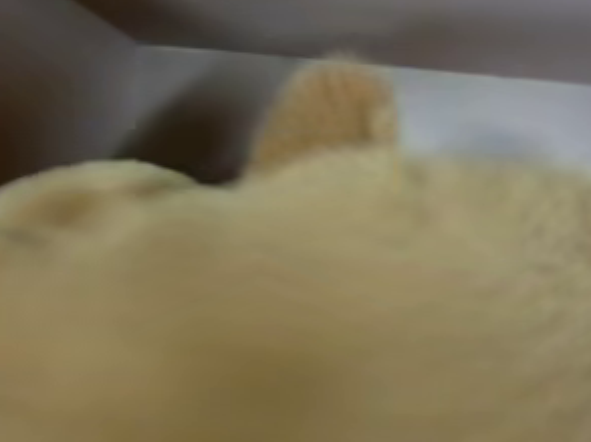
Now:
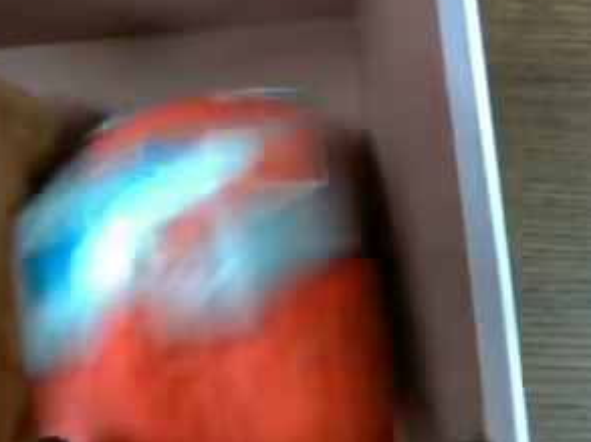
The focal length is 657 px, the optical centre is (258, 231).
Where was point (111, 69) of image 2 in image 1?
out of view
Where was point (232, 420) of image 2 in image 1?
out of view
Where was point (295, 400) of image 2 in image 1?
out of view
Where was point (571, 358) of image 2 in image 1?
out of view
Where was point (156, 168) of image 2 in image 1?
out of view
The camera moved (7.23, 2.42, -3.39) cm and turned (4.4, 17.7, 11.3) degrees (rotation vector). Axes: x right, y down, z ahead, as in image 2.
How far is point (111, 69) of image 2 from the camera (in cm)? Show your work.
Match in image 1: out of view, so can't triangulate
Estimated depth ~ 18.0 cm
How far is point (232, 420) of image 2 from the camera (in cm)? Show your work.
Match in image 1: out of view, so can't triangulate
Estimated depth ~ 10.4 cm
